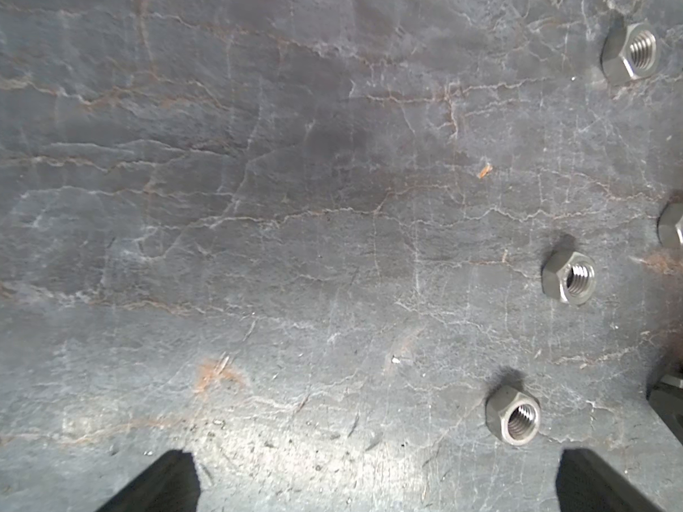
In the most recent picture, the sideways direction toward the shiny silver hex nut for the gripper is right.
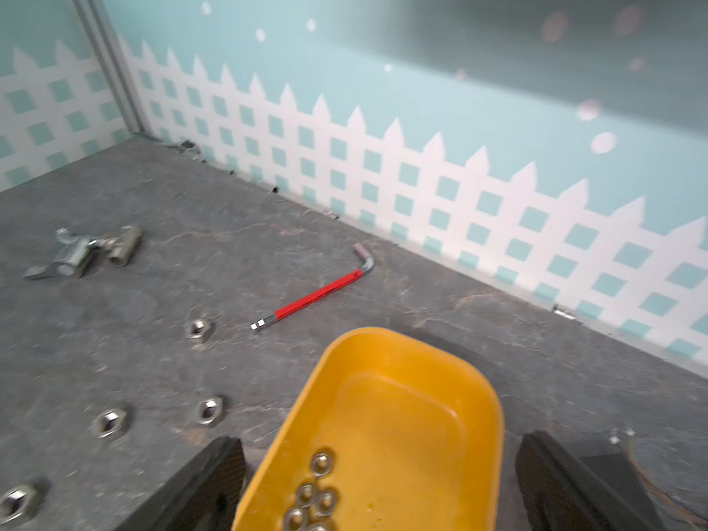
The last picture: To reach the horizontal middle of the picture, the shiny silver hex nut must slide right.
